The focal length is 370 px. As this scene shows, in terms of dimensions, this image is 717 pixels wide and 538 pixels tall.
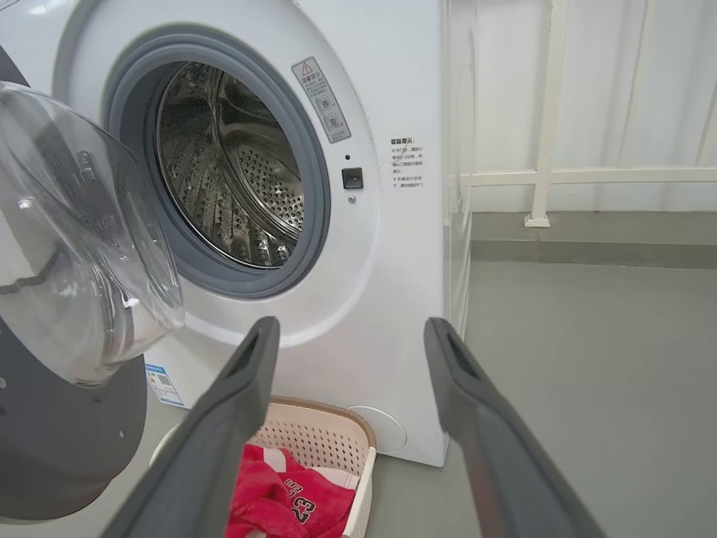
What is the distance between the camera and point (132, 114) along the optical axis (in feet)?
1.578

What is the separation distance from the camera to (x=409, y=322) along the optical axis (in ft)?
1.453

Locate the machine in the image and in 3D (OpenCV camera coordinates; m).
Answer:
[400,284], at (0.047, 0.018, 0.424)

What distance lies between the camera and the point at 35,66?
456mm

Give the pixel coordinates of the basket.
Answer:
[340,441]

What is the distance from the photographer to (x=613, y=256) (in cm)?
109.5

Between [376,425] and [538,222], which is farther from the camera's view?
[538,222]

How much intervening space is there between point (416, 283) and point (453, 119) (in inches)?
6.70

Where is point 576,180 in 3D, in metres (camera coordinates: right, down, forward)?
(0.659, -0.267, 1.162)

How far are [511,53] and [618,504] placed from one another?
1148mm

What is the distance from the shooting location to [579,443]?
596mm

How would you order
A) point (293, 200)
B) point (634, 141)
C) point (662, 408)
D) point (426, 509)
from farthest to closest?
point (634, 141) → point (293, 200) → point (662, 408) → point (426, 509)

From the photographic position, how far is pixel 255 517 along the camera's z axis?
40.3cm

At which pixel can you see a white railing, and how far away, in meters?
(550, 172), 1.159 meters

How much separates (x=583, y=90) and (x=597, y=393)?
89.2 cm

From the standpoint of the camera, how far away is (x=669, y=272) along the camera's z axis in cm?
105.3

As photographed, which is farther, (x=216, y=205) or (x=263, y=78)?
(x=216, y=205)

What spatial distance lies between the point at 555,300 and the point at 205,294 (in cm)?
87.7

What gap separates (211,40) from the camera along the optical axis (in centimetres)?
38.5

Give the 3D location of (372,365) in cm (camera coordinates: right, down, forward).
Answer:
(1.8, 13.1, 49.3)
